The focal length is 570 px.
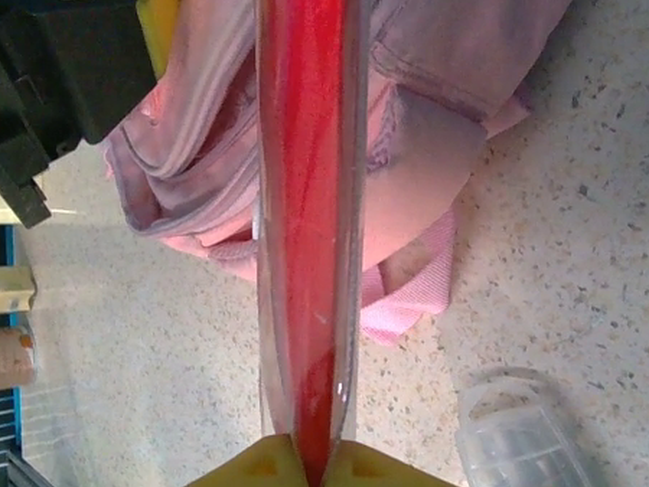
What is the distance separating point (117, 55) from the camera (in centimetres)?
19.7

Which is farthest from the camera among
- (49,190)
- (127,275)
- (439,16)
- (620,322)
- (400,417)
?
(49,190)

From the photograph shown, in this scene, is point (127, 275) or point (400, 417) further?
point (127, 275)

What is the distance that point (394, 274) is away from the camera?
25.6 cm

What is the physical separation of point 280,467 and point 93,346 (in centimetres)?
50.2

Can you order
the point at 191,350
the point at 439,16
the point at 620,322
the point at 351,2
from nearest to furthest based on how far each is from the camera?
1. the point at 351,2
2. the point at 439,16
3. the point at 620,322
4. the point at 191,350

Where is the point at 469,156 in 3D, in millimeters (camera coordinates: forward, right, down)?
(187, 47, -28)

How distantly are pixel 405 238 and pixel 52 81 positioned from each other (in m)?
0.132

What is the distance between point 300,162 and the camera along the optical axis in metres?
0.079

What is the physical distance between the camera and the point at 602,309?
0.195 m

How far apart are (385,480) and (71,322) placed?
56.4 cm

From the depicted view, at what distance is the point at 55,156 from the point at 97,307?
0.334 meters

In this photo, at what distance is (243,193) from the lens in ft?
0.743

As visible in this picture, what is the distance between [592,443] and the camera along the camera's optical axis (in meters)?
0.198

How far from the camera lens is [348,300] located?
0.273 feet

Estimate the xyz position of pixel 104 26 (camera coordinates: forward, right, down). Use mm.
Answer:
(187, -73, -72)

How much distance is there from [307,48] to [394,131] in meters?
0.104

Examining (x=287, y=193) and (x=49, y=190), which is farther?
(x=49, y=190)

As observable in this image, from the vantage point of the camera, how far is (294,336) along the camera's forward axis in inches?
3.24

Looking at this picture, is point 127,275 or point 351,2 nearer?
point 351,2

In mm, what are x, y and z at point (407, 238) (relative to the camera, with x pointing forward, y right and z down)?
(201, 29, -2)

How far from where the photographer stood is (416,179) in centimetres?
18.3

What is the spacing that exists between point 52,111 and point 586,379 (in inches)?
8.34
